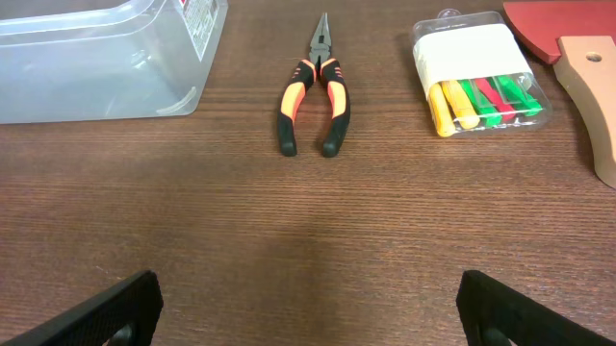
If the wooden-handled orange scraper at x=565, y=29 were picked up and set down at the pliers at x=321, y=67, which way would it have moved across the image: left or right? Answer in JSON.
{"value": "left"}
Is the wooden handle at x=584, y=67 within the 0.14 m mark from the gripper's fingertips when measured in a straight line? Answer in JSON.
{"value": false}
